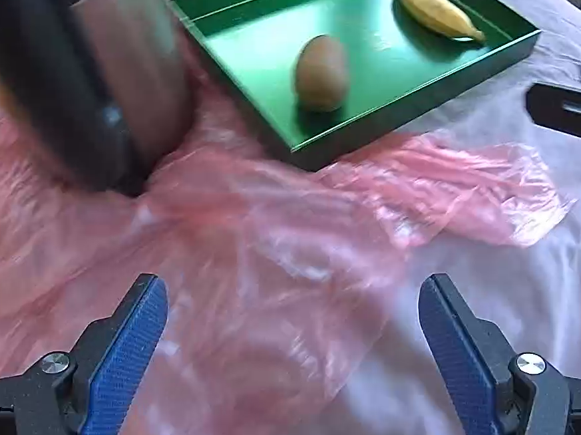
- Scanning the image from right to left, is the brown kiwi seen at <322, 73> passed before the yellow banana seen at <437, 11>? Format: JSON
- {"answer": "no"}
- Coming at the yellow banana seen at <437, 11> from the side opposite the brown kiwi seen at <322, 73>: is that the right or left in the camera image? Format: JSON
- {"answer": "right"}
